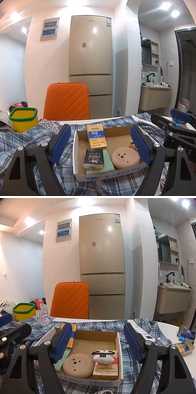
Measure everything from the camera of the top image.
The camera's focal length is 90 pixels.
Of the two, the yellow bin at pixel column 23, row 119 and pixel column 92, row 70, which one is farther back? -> Pixel column 92, row 70.
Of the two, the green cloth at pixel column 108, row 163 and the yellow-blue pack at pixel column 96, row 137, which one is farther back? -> The yellow-blue pack.
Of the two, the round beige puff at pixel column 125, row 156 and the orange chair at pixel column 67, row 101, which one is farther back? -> The orange chair.
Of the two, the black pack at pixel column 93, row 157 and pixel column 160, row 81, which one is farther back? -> Pixel column 160, row 81.
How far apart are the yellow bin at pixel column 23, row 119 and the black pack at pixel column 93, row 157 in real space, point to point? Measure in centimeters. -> Approximately 29 centimeters.
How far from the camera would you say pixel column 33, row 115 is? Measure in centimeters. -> Approximately 31 centimeters.
